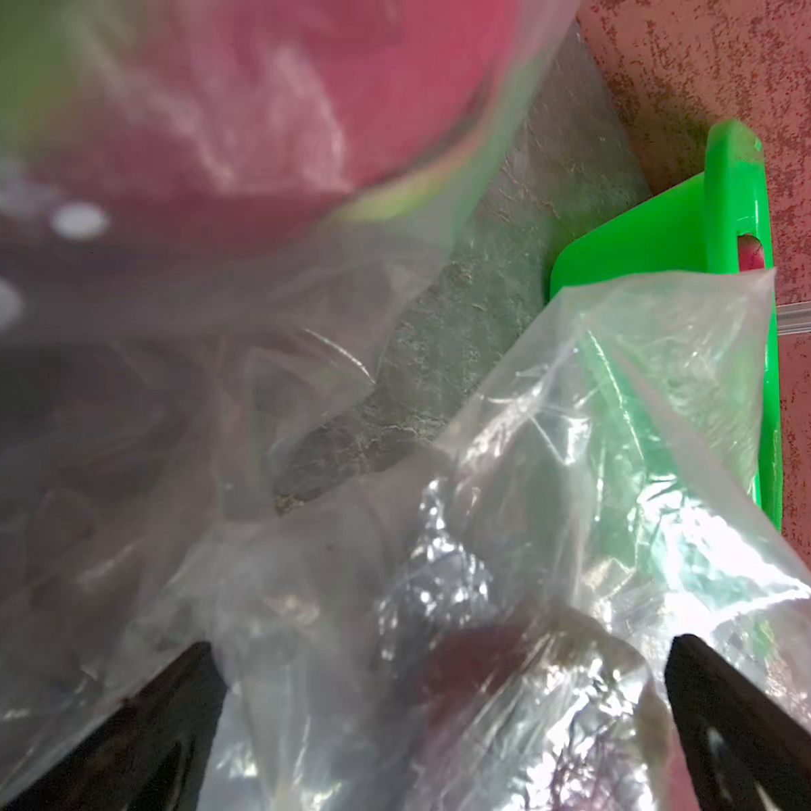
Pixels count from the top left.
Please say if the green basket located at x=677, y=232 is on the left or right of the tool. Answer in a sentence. Pretty sure it's right.
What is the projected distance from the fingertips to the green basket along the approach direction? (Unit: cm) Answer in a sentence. The green basket is 14.7 cm ahead.
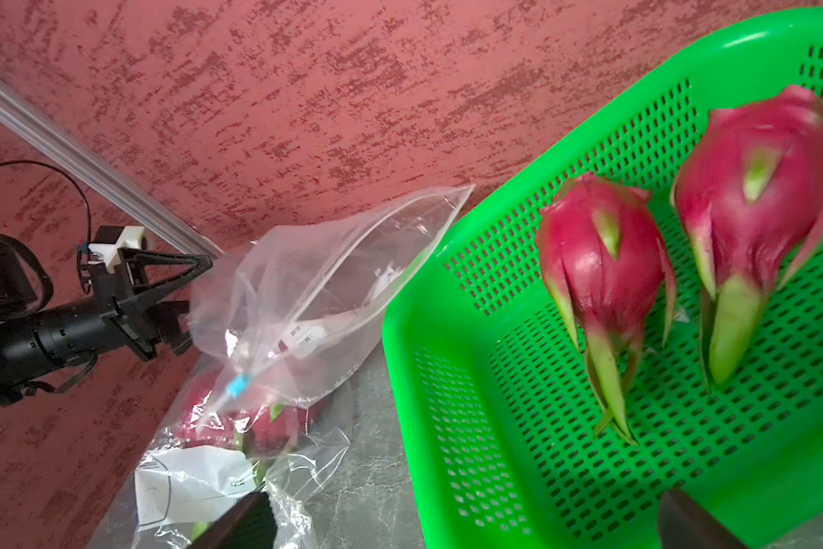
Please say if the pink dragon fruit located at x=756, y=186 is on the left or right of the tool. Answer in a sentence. Pretty sure it's right.
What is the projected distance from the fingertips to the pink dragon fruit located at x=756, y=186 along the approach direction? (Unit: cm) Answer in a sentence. The pink dragon fruit located at x=756, y=186 is 16.3 cm ahead.
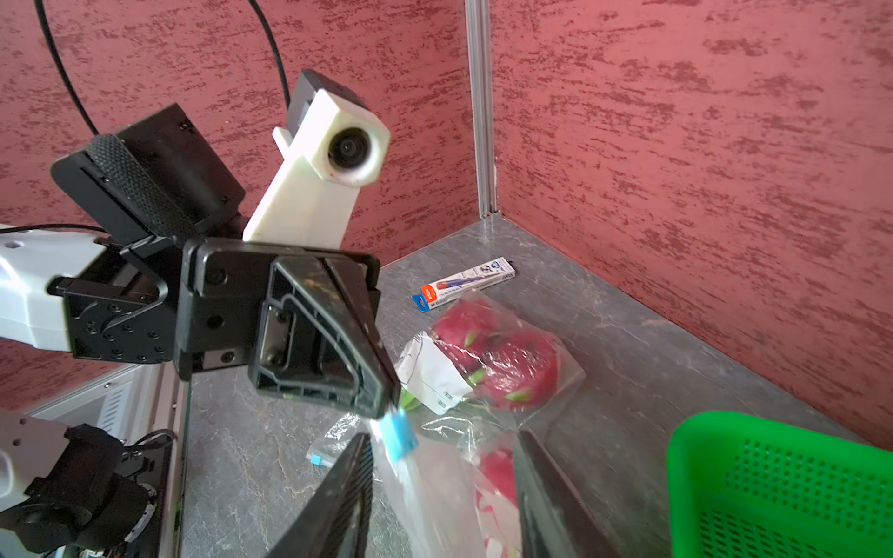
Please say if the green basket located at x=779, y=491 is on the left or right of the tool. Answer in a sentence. Pretty sure it's right.
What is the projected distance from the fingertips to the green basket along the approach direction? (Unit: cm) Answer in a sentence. The green basket is 12.2 cm ahead.
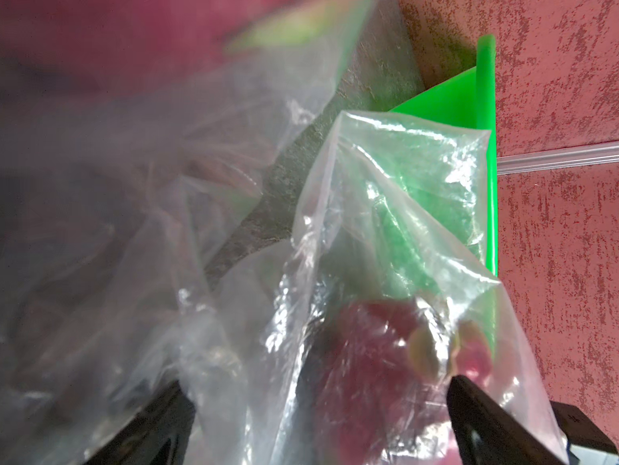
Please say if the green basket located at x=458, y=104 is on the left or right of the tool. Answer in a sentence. Pretty sure it's right.
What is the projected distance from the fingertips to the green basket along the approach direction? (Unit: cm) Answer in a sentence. The green basket is 12.7 cm ahead.
